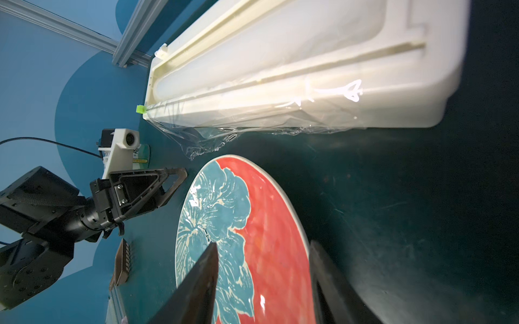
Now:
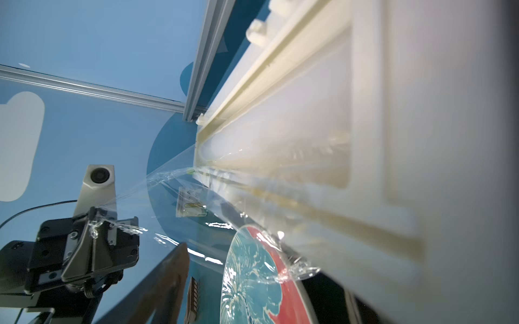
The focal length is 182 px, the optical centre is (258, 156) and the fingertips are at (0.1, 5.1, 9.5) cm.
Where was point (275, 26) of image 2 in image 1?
out of view
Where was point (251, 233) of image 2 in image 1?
[221, 165]
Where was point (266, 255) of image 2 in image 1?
[236, 181]
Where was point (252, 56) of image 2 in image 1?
out of view
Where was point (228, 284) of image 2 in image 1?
[187, 221]
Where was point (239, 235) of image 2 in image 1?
[204, 171]
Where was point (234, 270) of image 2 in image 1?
[194, 208]
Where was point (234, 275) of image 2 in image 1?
[194, 212]
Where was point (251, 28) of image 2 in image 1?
out of view
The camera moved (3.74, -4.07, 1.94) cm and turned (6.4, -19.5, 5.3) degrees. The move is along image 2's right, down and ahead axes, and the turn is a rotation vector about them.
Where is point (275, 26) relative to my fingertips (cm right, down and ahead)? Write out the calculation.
Match in image 1: out of view, so can't triangulate
Depth ≈ 8.0 cm
Right of the camera ≈ 0.7 cm
Down from the camera ≈ -5.3 cm
From the fingertips = (right, down, depth) - fingertips = (0.7, -5.3, 8.0) - (0.1, 5.1, 9.5) = (0.6, -10.4, -1.5) cm
If I closed now, would that point be between the fingertips? no
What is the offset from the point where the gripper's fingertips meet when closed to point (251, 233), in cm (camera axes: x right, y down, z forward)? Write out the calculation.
Match in image 1: (221, 165)
Lens distortion: small, but non-square pixels can throw off triangulation
Depth ≈ 19.9 cm
Right of the camera ≈ -0.7 cm
Down from the camera ≈ 7.9 cm
From the fingertips = (right, down, depth) - fingertips = (-0.7, 7.9, 19.9) - (0.1, 5.1, 9.5) = (-0.8, 2.8, 10.4) cm
If I closed now, would that point be between the fingertips? no
